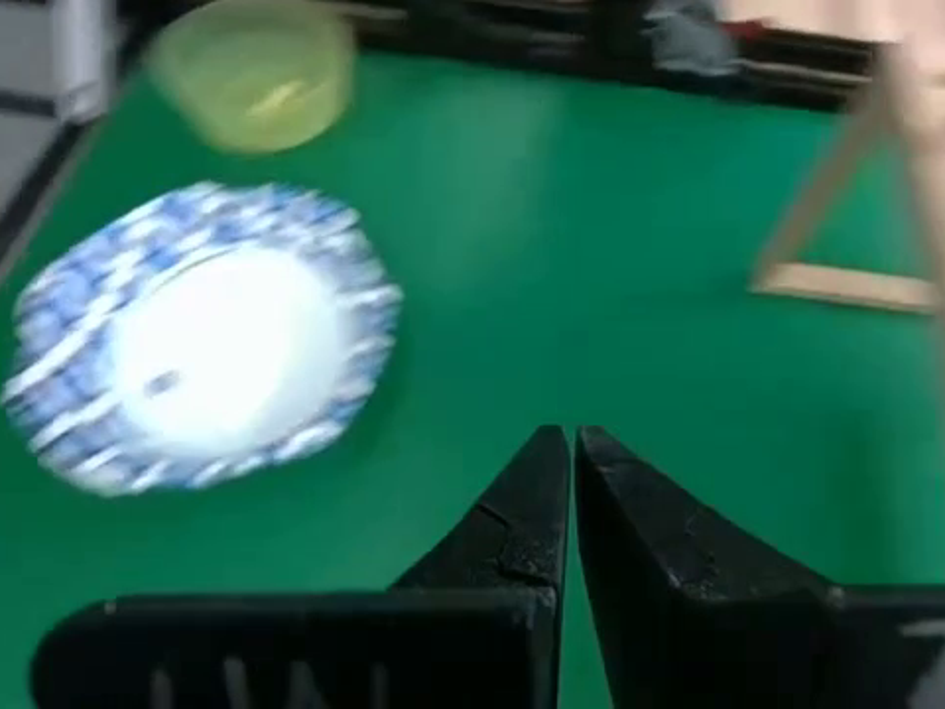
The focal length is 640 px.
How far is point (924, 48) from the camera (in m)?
0.259
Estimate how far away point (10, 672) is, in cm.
27.6
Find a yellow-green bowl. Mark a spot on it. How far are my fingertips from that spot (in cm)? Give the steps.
Where the fingertips would meet: at (587, 465), depth ~ 10.9 cm
Yellow-green bowl: at (252, 60), depth ~ 43.6 cm
Forward = object depth - fingertip depth = 43.6 - 10.9 = 32.7 cm
Right of the fingertips ~ -19.7 cm
Down from the fingertips ~ -22.1 cm
Total distance = sqrt(forward**2 + right**2 + down**2) = sqrt(32.7**2 + (-19.7)**2 + (-22.1)**2) = 44.1 cm
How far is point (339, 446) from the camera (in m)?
0.336
